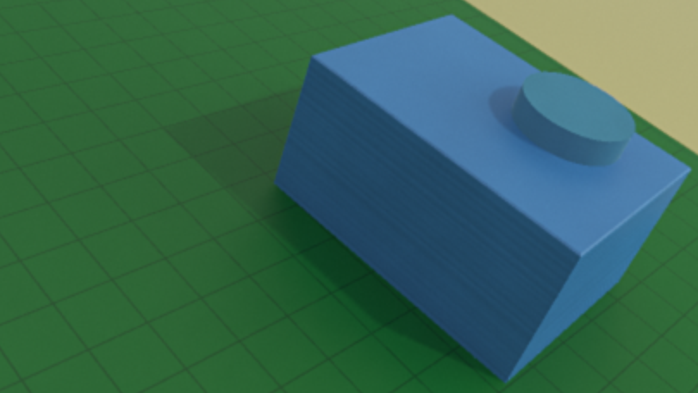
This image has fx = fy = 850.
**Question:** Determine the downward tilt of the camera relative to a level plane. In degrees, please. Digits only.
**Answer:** 37

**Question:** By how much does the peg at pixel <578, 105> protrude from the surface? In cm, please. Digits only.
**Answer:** 1

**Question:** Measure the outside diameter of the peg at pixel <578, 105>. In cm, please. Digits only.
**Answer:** 3

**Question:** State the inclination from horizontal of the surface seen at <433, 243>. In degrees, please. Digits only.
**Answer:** 90

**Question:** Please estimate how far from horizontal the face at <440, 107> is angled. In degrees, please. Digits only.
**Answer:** 0

